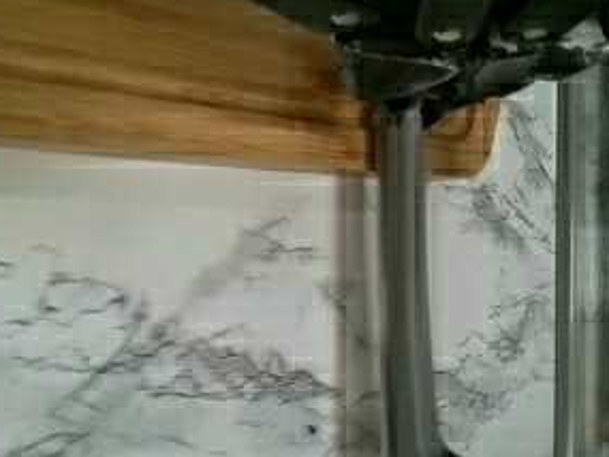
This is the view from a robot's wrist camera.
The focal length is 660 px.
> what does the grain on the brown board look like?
It has streaky wood grain running along its length, with some darker bands.
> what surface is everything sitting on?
White marble-look surface
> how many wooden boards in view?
One
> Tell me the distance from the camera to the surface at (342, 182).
about 25.1 centimetres
